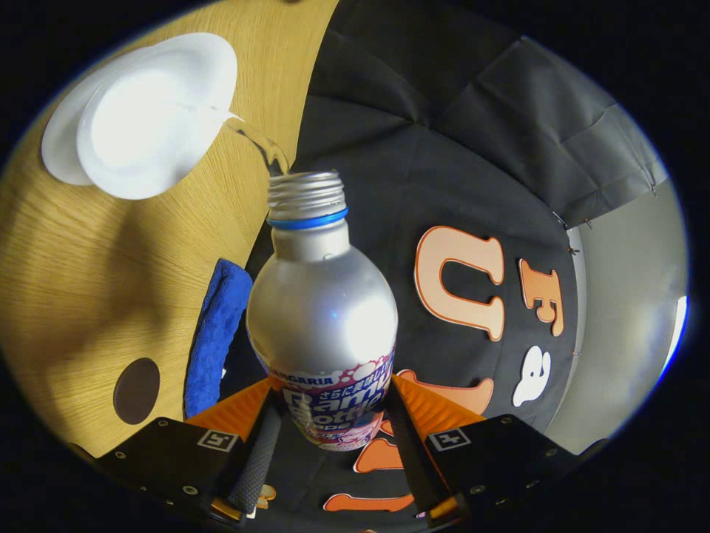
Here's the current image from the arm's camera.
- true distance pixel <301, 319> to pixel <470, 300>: 0.53 meters
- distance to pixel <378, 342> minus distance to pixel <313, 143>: -0.42 meters
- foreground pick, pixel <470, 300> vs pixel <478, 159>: pixel <470, 300>
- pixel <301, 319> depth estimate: 0.07 meters
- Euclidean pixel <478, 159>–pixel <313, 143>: 0.49 meters
